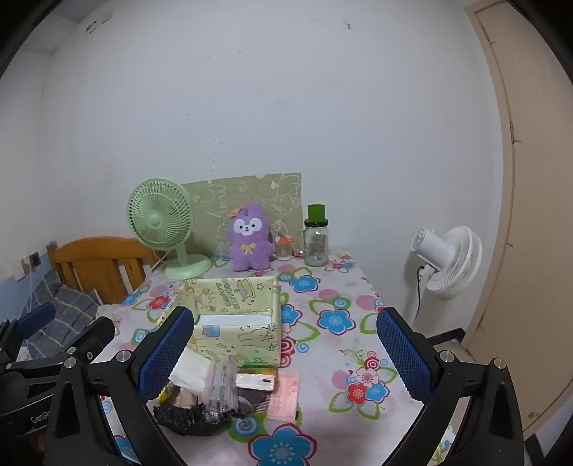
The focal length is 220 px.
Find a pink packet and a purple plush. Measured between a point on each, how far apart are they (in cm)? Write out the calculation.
Pink packet: at (285, 396), depth ≈ 26.7 cm
Purple plush: at (250, 237), depth ≈ 67.7 cm
Offset in the image plane ≈ 26.8 cm
Depth offset = 67.7 - 26.7 = 41.0 cm
Straight-line distance = sqrt(offset in the image plane^2 + depth offset^2) = sqrt(26.8^2 + 41.0^2) = 49.0 cm
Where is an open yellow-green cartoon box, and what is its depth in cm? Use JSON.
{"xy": [240, 287], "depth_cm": 43.9}
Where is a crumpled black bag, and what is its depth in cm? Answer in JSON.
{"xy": [188, 419], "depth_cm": 19.8}
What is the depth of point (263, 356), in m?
0.320
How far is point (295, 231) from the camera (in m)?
0.795
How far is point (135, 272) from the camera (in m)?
0.808
